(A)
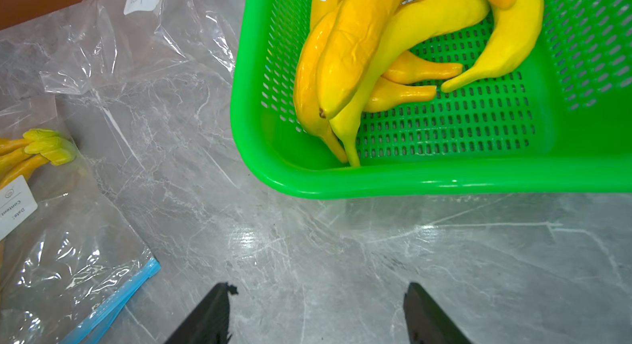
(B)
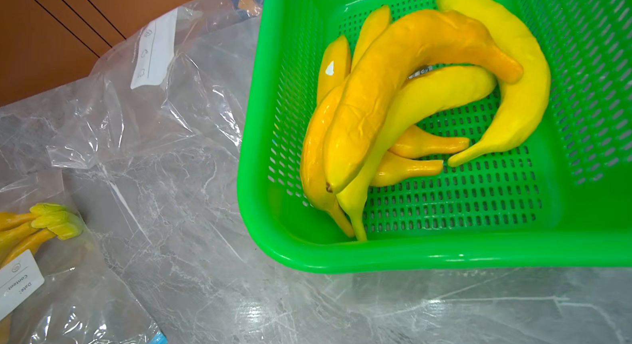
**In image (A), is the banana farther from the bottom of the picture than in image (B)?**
yes

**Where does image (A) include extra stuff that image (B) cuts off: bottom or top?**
bottom

